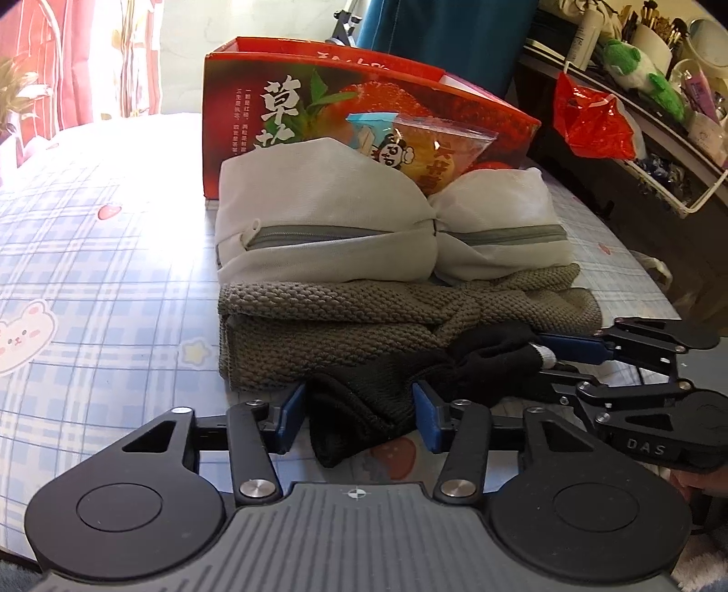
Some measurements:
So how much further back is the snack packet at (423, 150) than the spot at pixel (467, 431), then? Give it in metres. The snack packet at (423, 150) is 0.125 metres farther back.
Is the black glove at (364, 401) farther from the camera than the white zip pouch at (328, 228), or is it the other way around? It would be the white zip pouch.
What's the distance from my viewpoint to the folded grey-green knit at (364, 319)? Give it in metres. It's about 0.178 metres away.
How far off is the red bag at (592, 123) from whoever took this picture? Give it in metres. The camera is 0.386 metres from the red bag at (592, 123).
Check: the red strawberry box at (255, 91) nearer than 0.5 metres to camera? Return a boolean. True
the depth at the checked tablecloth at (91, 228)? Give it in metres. Estimated at 0.215 metres.
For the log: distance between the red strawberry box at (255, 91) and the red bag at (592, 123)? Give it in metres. roughly 0.499 metres
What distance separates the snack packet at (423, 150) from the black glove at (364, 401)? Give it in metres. It comes to 0.167 metres.
